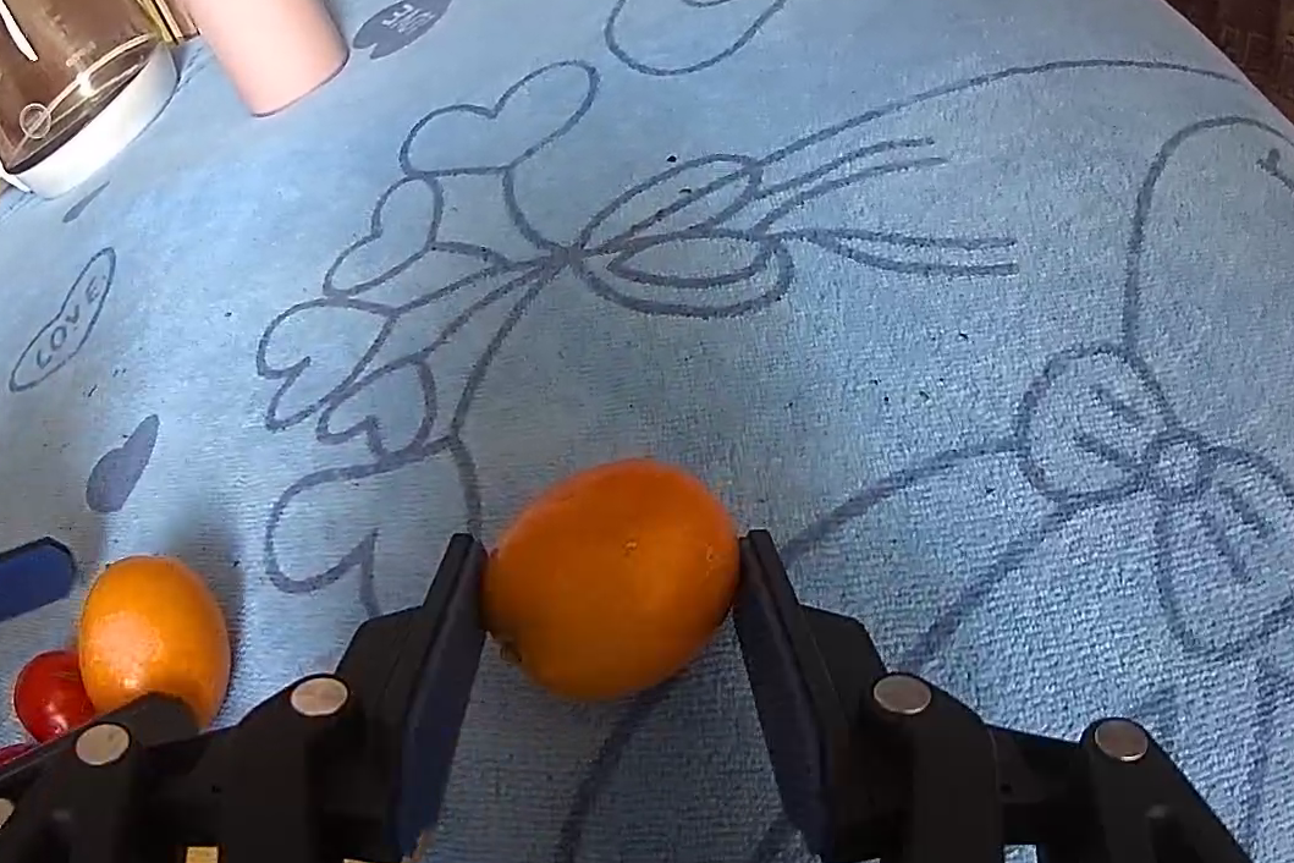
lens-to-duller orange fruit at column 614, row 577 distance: 102 mm
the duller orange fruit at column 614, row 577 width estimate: 39 mm
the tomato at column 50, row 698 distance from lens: 131 mm
